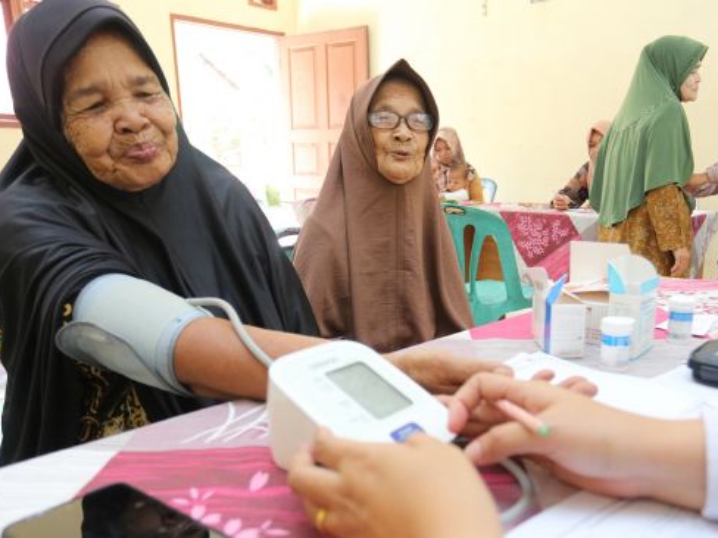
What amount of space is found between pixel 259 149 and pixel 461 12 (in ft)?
8.76

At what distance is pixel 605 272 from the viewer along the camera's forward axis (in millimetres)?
1005

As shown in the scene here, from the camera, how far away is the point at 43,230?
0.81 m

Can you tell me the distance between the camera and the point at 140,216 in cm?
95

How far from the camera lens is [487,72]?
474 cm

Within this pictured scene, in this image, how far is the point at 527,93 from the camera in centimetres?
454

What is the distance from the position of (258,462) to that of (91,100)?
0.62 m

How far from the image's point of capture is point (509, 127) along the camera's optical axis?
4.69 meters

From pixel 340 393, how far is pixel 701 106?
417 centimetres

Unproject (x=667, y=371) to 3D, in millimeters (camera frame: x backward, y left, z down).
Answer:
(-762, -404, 134)

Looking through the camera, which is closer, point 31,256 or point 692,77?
point 31,256

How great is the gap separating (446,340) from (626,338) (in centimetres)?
27

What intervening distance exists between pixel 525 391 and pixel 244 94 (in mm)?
6333

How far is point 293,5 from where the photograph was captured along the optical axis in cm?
598

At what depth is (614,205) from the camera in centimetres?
243

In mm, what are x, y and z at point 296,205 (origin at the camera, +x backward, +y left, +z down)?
(-3719, 395, -405)

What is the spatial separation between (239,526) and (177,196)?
70 cm

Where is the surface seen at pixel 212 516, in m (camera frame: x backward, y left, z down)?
(-0.46, 0.11, 0.19)

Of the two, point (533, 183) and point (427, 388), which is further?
point (533, 183)

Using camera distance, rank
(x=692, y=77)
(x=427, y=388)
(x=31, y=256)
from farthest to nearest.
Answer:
1. (x=692, y=77)
2. (x=31, y=256)
3. (x=427, y=388)

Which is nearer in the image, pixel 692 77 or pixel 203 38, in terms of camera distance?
pixel 692 77

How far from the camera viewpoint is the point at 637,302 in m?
0.82

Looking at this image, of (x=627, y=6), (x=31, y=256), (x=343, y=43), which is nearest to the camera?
(x=31, y=256)
